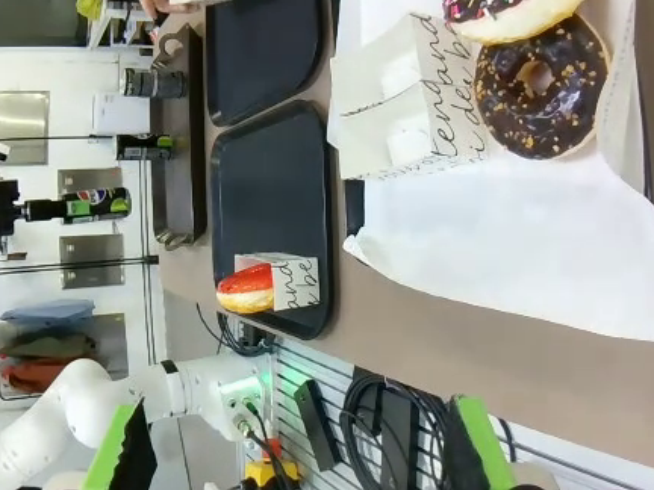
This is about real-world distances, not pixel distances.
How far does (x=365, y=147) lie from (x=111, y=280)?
3510 millimetres

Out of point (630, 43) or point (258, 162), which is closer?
point (630, 43)

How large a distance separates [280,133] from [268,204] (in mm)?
88

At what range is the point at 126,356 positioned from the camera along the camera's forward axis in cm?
364.9

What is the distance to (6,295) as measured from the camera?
326.5 cm

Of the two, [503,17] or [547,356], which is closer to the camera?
[503,17]

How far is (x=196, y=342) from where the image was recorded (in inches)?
132.00

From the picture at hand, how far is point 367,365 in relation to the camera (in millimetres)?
518

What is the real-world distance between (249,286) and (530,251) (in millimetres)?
321

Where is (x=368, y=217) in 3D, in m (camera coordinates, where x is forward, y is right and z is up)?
(0.466, 0.036, 0.024)

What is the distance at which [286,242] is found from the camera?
61.8 centimetres

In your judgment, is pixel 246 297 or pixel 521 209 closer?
pixel 521 209

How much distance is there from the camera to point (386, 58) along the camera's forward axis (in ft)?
1.207

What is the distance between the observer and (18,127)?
3248 mm

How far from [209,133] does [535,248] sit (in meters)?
0.599

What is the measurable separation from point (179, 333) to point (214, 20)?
3.076m

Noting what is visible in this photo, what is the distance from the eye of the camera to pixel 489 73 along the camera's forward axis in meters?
0.298

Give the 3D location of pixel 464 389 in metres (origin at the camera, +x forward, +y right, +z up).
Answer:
(0.411, 0.108, -0.111)

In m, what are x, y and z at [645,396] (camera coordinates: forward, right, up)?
(0.279, 0.189, -0.086)

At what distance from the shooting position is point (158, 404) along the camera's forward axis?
1.043 meters

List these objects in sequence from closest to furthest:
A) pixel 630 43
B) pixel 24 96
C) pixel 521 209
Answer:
pixel 630 43 < pixel 521 209 < pixel 24 96

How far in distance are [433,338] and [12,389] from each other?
376.7 centimetres

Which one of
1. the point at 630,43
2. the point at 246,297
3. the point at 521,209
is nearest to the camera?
the point at 630,43
